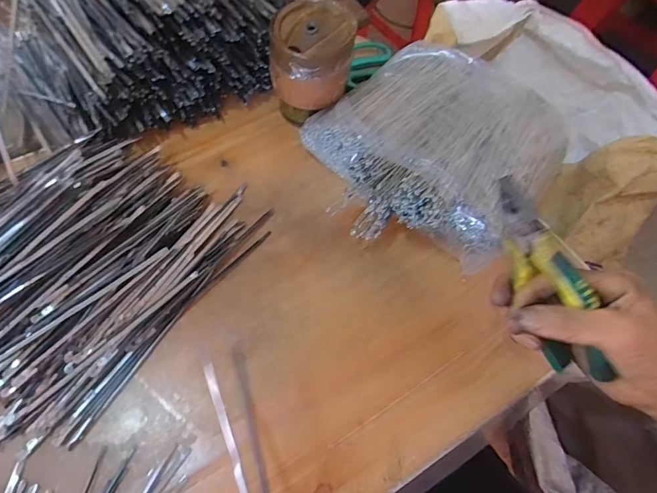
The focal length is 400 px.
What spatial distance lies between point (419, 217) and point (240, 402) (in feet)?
0.733

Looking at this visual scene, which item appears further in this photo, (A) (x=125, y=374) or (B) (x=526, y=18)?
(B) (x=526, y=18)

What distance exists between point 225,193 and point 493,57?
422 millimetres

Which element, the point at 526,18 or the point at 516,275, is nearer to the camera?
the point at 516,275

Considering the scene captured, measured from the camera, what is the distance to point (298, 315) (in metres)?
0.368

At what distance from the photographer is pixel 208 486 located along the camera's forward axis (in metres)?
0.307

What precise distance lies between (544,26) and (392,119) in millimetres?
281

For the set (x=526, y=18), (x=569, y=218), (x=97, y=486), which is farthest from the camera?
(x=526, y=18)

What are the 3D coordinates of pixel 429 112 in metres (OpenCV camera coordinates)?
(0.103, -0.139, 0.427)

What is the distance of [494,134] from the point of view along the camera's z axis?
40.2 cm

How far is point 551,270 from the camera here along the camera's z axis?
0.296 meters

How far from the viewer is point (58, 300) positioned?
0.317 metres

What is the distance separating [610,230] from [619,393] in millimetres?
234

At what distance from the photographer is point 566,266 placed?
0.955 ft

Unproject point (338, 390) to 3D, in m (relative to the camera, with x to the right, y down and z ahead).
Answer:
(0.007, 0.126, 0.351)

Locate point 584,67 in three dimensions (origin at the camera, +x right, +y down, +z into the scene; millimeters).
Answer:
(304, -215, 512)

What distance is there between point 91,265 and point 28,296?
0.053m

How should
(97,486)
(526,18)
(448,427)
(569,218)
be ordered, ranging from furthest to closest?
(526,18)
(569,218)
(448,427)
(97,486)

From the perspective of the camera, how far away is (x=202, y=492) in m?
0.305

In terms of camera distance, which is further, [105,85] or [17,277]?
[105,85]

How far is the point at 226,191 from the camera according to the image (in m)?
0.423

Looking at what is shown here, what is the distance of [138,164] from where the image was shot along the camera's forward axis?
0.388 meters

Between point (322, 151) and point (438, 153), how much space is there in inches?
4.44
